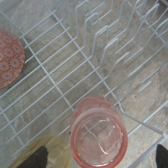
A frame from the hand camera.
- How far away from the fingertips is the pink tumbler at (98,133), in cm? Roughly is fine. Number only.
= 2
